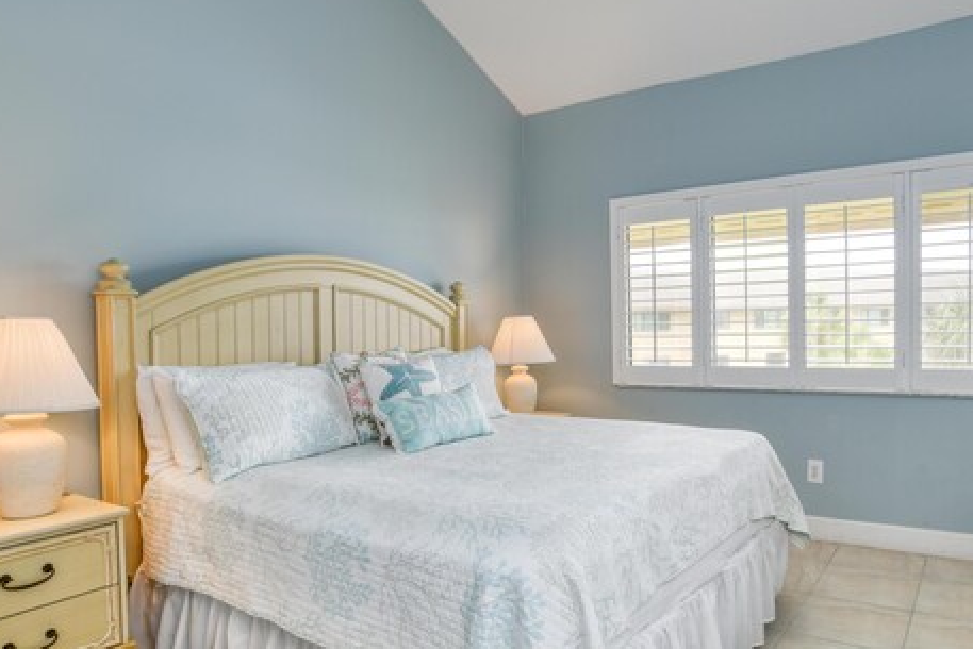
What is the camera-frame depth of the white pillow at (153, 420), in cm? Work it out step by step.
Edges: (148, 365), (160, 471)
Physical size parallel to the image plane ≈ 37.2 cm
Apparent size = √((160 - 148)² + (471 - 365)²) = 107 px
Focal length ≈ 710 px
Distance from the camera = focal length × physical size / apparent size = 710 × 37.2 / 107 = 246.8 cm
